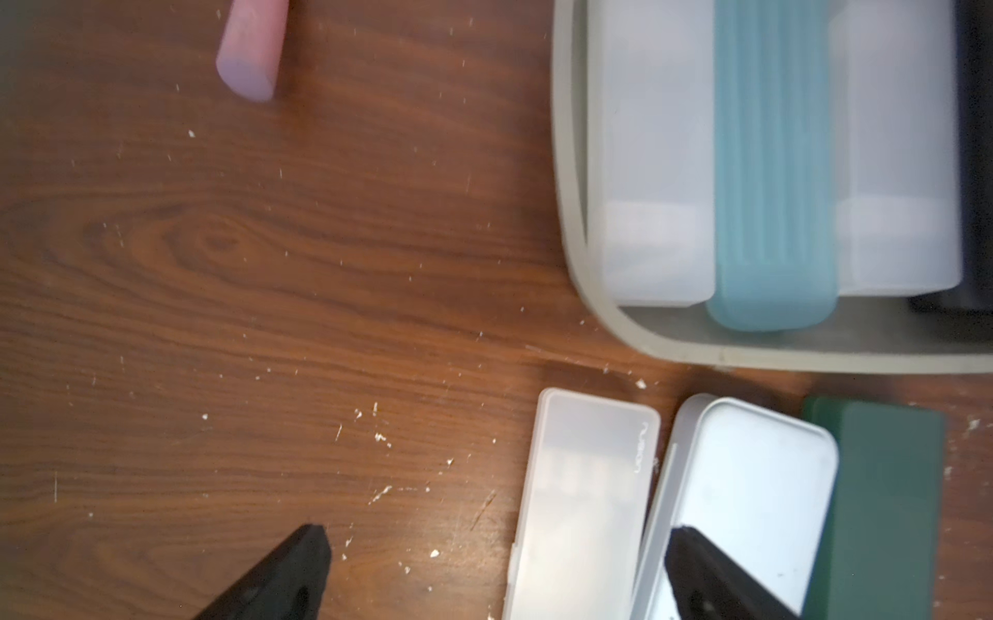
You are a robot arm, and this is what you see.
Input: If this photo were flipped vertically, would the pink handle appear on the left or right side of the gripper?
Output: Left.
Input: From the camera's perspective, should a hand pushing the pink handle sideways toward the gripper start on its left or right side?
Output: Left.
